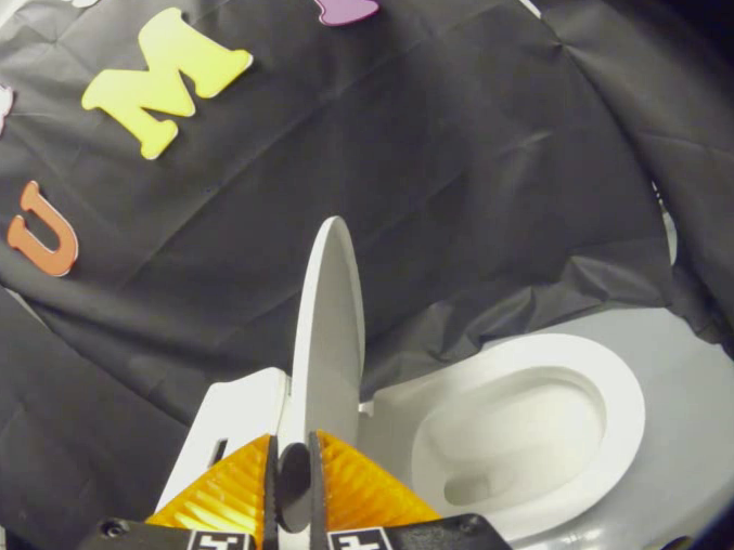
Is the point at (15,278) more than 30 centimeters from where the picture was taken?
Yes

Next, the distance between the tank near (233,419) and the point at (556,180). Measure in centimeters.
102.3 centimeters

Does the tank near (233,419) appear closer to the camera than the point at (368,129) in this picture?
Yes

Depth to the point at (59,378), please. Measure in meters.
0.832 meters

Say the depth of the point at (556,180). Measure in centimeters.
84.6 centimeters

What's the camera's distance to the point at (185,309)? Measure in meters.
1.029 meters

